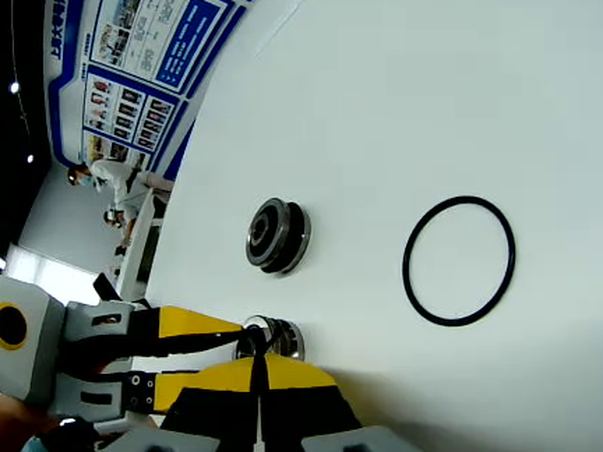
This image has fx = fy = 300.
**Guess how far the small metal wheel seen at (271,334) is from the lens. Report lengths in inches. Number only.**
5.2

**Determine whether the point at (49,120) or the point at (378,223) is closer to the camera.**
point at (378,223)

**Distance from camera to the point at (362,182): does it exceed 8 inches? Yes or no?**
no

